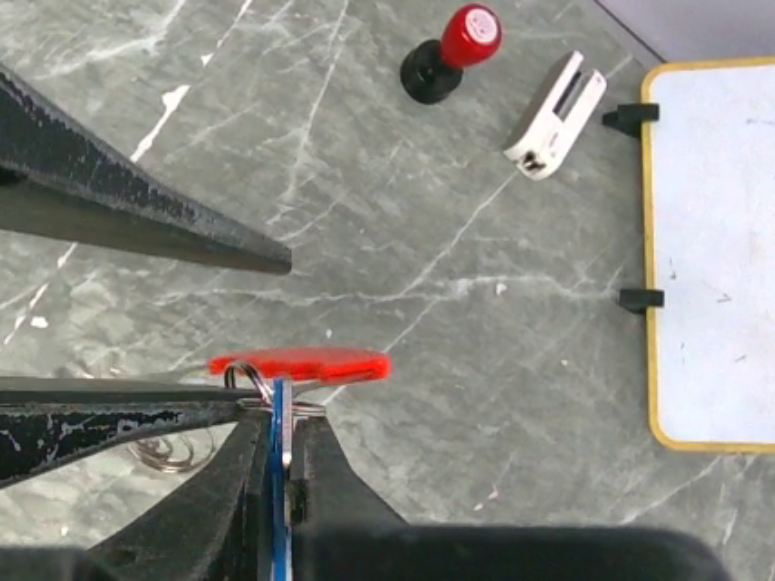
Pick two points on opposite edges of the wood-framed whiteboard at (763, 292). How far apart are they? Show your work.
Physical size ≈ 29.7 cm
Opposite edges: (763, 58), (763, 451)
Apparent size = 451 - 58 = 393 px
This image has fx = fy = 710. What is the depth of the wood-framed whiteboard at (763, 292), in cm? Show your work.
Depth = focal length × physical size / apparent size = 710 × 29.7 / 393 = 53.7 cm
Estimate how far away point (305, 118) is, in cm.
48.0
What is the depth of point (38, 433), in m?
0.112
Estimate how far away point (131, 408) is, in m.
0.127
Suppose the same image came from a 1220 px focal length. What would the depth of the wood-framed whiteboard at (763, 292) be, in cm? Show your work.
Depth = focal length × physical size / apparent size = 1220 × 29.7 / 393 = 92.2 cm
